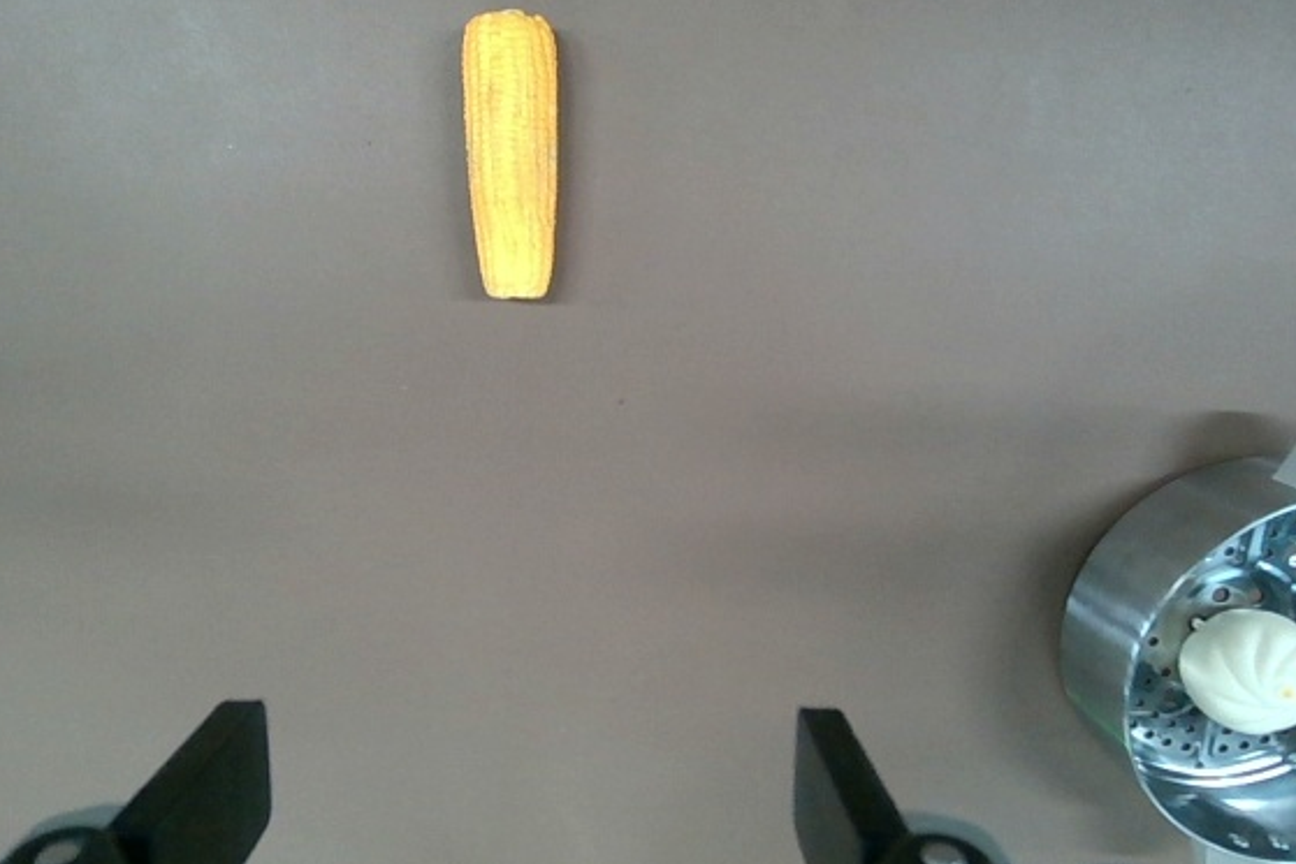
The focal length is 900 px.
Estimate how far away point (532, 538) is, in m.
0.578
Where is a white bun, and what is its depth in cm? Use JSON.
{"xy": [1253, 672], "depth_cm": 55.0}
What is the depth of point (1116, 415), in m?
0.562
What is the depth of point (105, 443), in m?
0.564
